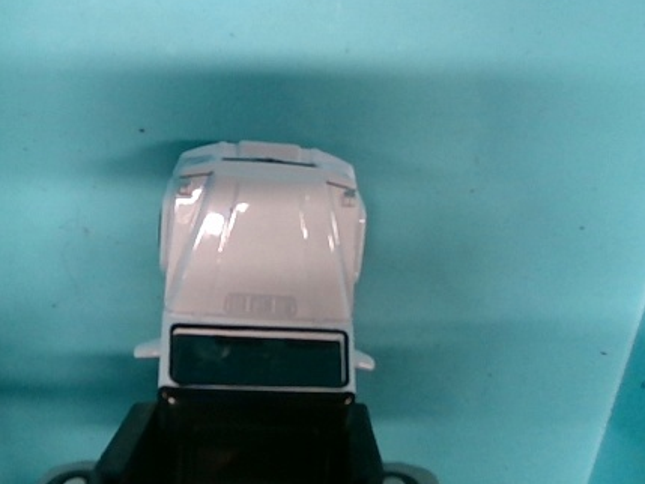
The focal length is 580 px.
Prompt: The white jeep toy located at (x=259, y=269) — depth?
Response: 13.3 centimetres

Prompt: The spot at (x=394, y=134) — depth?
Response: 16.3 centimetres

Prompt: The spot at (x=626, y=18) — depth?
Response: 15.9 centimetres

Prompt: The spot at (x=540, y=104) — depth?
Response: 16.5 centimetres

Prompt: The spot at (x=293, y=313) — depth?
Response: 13.5 centimetres

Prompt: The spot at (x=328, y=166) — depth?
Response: 14.2 centimetres

